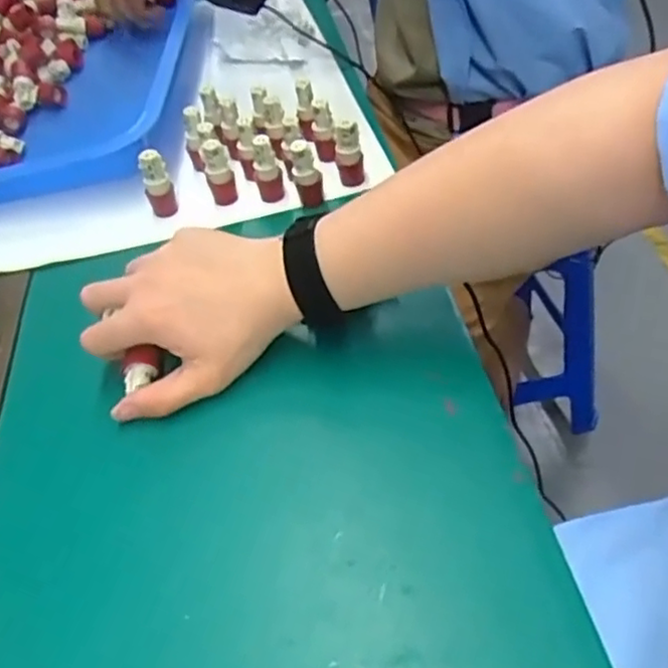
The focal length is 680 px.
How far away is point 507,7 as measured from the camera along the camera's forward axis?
0.722 m

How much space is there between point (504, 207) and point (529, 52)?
0.477 m

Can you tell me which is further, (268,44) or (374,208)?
(268,44)

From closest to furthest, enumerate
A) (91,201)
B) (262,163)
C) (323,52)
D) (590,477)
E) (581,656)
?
1. (581,656)
2. (262,163)
3. (91,201)
4. (323,52)
5. (590,477)

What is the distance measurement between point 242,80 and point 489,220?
0.474 meters

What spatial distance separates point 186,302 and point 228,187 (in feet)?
0.620

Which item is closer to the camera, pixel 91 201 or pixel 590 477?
pixel 91 201

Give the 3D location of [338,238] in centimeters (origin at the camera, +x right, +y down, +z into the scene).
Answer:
(0.3, -5.4, 38.8)

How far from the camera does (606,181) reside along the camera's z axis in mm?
335

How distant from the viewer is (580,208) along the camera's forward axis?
1.142 ft

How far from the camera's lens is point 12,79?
27.59 inches

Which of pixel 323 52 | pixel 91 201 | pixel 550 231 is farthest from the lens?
pixel 323 52

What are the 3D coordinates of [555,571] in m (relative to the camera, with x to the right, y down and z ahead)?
(0.106, 0.114, 0.327)

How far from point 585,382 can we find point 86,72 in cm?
87.8

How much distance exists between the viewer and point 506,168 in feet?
1.119

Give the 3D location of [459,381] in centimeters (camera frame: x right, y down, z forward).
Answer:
(7.5, 2.8, 40.7)

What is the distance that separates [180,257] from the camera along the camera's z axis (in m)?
0.417

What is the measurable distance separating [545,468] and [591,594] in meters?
0.817

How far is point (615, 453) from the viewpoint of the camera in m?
1.170

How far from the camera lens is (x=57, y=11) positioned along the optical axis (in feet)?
2.592

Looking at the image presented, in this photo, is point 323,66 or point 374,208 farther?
point 323,66

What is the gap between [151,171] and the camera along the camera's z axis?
1.769ft

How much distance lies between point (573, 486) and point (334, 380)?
90.4cm
